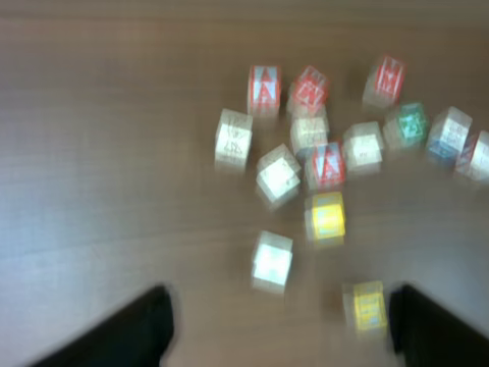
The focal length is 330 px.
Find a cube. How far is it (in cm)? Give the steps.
Pixel: (272, 255)
Opposite edges: (265, 289), (278, 236)
Apparent size = √((278 - 265)² + (289 - 236)²) = 55 px
Real size ≈ 5.3 cm
Distance = focal length · real size / apparent size = 330 · 5.3 / 55 = 31.8 cm
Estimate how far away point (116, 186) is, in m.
0.315
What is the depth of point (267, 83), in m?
0.329
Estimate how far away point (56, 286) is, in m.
0.289
